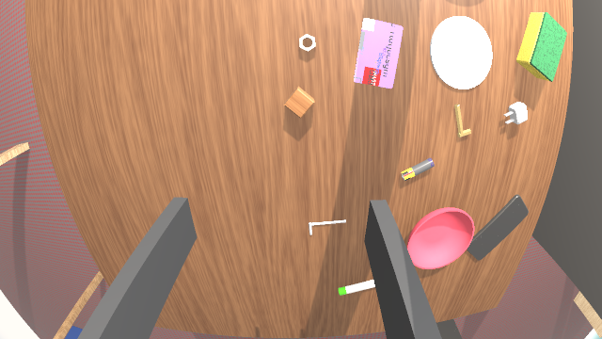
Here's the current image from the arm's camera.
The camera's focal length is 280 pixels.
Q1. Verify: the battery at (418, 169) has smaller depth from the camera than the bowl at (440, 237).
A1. Yes.

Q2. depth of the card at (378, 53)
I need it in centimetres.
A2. Close to 32.8 centimetres.

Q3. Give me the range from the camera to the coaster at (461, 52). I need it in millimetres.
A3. It's roughly 318 millimetres from the lens.

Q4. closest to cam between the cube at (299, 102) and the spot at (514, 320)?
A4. The cube at (299, 102).

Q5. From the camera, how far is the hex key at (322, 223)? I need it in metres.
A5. Approximately 0.430 metres.

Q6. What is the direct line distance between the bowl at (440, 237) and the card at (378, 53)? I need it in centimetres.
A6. That's roughly 32.8 centimetres.

